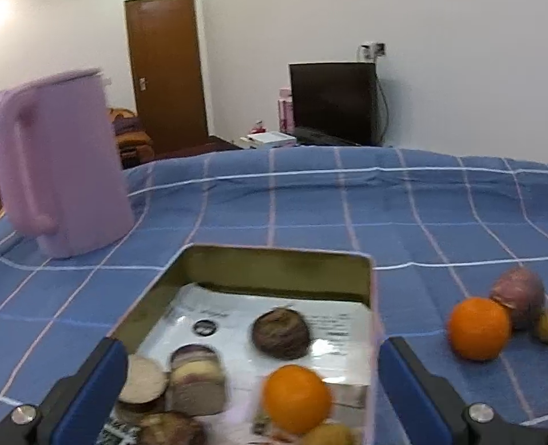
what depth is the blue checked cloth at (318, 198) at
In centimeters, please. Return JSON.
Answer: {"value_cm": 43.4}
At what distance from the camera does the lilac pitcher at (60, 164) appear (centimeters)? Return JSON.
Answer: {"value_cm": 32.9}
I'd like to know the distance between the blue checked cloth at (318, 198) and the lilac pitcher at (60, 164). In centimeters, please. Return JSON.
Answer: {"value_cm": 30.8}
Say the depth of the small yellowish fruit at (327, 444). In centimeters, please. Return JSON.
Answer: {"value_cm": 13.8}
Is the point at (127, 10) farther from the camera than the point at (431, 36)? Return JSON.
Answer: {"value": true}
how about the point at (507, 126), is it farther than 210 cm from the camera
Return JSON.
Answer: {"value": false}
